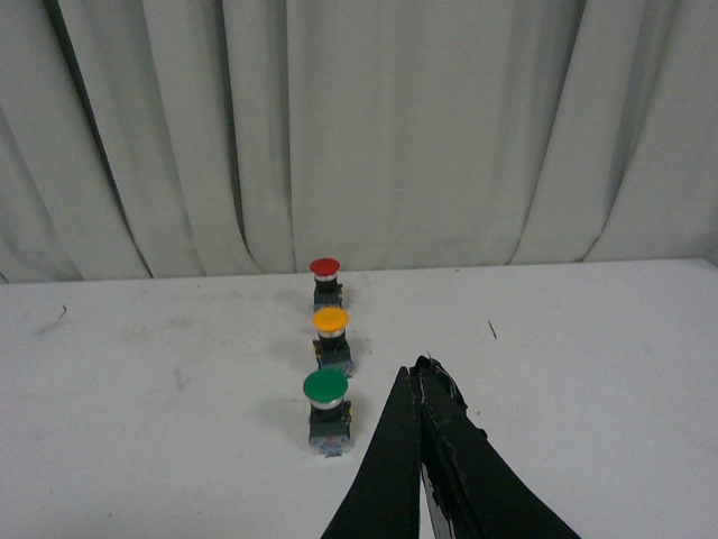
Operator: how much behind point (65, 506) is point (410, 345)
(in inches) Round it. Number only.
Robot: 7
Operator: Tell me the distance between the camera and point (625, 312). (in inches) Round it. Number only.
Robot: 23
Operator: Distance of point (261, 268) relative to point (410, 345), in inches? Round it. Number only.
Robot: 11
Operator: Tell me how far into the scene point (261, 268) sits, measured from the camera. (in inches) Round it. Number only.
Robot: 27
Operator: Can you tell how far point (549, 202) is from the camera, in inches? Round it. Number only.
Robot: 25
Operator: Say how far point (65, 506) is from point (79, 259). (in inches) Round it. Number only.
Robot: 16
Operator: What is the distance between the camera and point (79, 259), in inches? Round it. Number only.
Robot: 26
